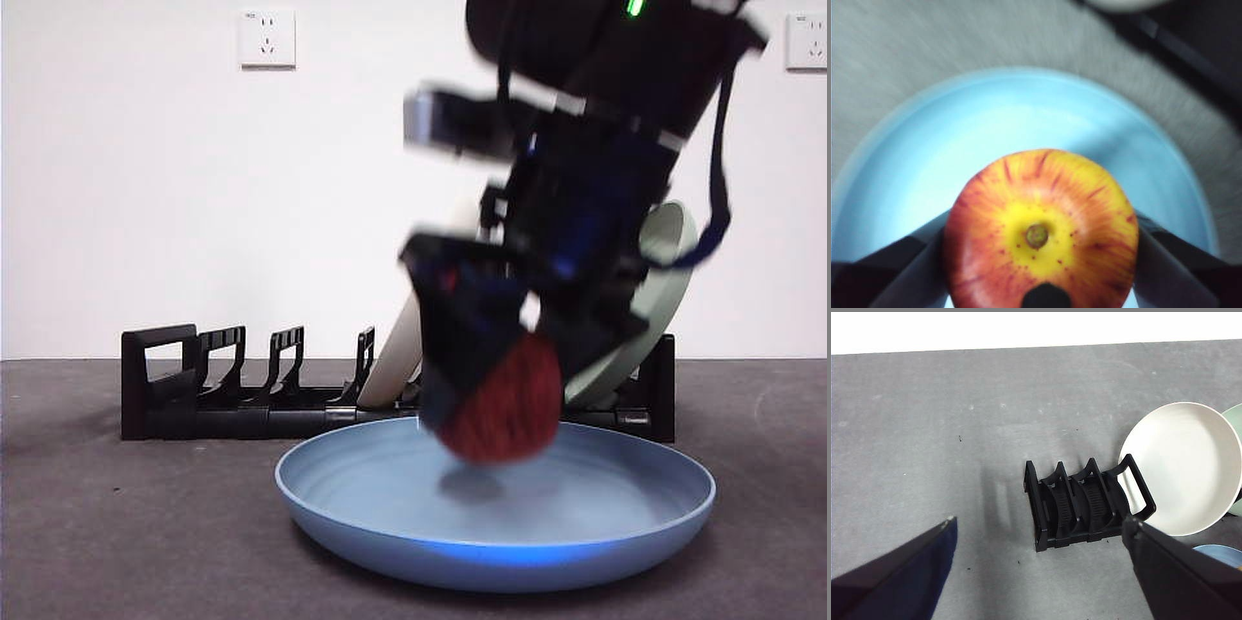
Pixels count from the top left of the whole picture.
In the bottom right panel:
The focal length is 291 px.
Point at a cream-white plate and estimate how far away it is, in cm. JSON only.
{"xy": [1181, 469], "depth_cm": 45.2}
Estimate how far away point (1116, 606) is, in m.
0.422
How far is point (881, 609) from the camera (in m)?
0.079
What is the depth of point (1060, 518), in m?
0.465
